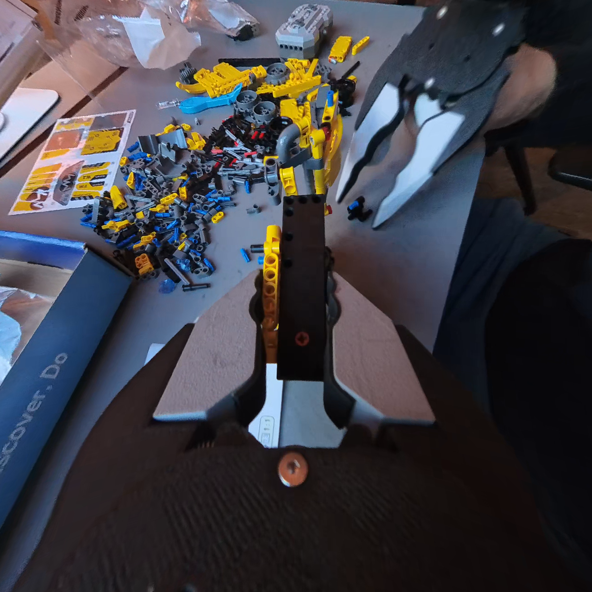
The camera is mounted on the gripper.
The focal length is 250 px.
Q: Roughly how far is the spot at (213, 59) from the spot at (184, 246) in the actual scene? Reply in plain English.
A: The spot at (213, 59) and the spot at (184, 246) sit about 0.39 m from each other.
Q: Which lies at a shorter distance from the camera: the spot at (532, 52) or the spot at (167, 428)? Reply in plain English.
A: Of the two, the spot at (532, 52) and the spot at (167, 428), the one nearest the camera is the spot at (167, 428).
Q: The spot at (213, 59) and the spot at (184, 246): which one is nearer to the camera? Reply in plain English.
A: Of the spot at (213, 59) and the spot at (184, 246), the lower depth value goes to the spot at (184, 246).
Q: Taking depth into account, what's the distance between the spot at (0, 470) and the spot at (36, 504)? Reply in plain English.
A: The Euclidean distance from the spot at (0, 470) to the spot at (36, 504) measures 0.04 m.
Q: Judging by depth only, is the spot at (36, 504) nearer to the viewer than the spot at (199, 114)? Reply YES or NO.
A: YES
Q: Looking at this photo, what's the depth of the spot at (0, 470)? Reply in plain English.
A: Looking through the camera, the spot at (0, 470) is about 0.17 m away.
